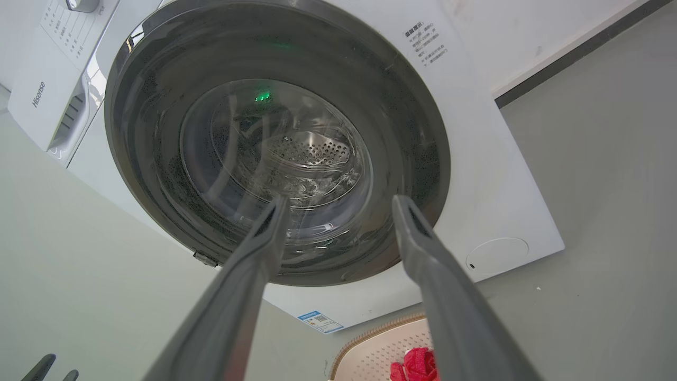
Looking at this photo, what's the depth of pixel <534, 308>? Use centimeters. About 47.5 centimeters
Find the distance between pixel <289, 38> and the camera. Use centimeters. About 26.4 centimeters
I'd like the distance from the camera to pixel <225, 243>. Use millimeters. About 494 millimeters
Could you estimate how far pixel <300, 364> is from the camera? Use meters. About 0.784 meters
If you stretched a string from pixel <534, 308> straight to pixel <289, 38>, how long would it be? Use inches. About 23.8 inches
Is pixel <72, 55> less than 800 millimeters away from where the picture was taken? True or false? True
